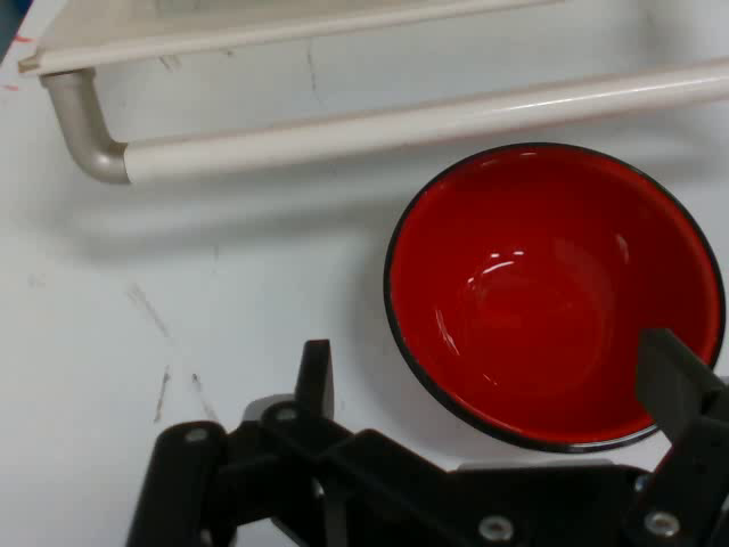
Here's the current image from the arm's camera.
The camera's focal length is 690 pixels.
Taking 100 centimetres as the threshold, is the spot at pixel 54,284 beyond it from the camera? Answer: no
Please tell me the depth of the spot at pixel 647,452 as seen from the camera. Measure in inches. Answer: About 13.2 inches from the camera.
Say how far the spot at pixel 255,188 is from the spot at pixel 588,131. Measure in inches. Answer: It's about 8.0 inches.
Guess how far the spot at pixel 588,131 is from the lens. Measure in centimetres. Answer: 41.9 centimetres, roughly.
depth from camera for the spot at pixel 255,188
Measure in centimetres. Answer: Roughly 41.0 centimetres.
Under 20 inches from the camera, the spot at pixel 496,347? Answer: yes
